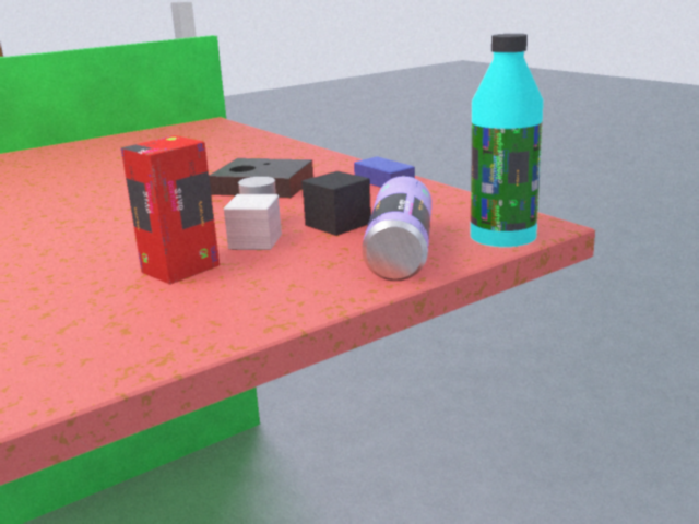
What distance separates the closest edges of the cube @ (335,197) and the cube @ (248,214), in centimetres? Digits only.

3.2

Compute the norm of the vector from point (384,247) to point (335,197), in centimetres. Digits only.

12.5

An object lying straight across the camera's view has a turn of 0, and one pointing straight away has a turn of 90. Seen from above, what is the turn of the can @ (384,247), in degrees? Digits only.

83

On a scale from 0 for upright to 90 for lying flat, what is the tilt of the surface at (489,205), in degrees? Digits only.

0

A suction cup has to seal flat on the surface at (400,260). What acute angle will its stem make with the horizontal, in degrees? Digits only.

0

